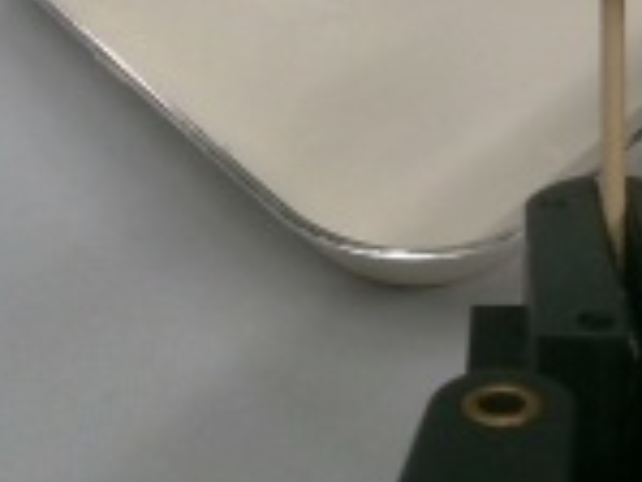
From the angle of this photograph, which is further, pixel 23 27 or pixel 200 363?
pixel 23 27

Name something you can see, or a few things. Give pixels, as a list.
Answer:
- shallow white square tray (157, 92)
- thin wooden skewer (609, 92)

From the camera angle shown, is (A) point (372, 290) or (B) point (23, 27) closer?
(A) point (372, 290)

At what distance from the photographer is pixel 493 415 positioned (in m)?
0.071

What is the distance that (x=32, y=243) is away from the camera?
174mm

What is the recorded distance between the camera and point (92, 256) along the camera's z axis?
0.563ft

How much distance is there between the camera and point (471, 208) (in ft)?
0.556

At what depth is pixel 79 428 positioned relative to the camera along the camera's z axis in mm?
152

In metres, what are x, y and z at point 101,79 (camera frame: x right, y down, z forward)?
(-0.042, -0.032, 0.197)

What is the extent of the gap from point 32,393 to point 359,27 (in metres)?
0.096

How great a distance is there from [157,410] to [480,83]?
0.290ft

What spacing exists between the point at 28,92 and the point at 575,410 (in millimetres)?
154

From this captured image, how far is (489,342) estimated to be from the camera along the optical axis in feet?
0.286

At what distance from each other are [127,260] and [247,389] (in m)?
0.034

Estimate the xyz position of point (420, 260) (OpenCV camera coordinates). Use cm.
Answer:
(1.6, 0.3, 14.4)

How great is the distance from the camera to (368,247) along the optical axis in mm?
145

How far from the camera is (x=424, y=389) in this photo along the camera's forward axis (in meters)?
0.150

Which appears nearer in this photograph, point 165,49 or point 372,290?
point 372,290
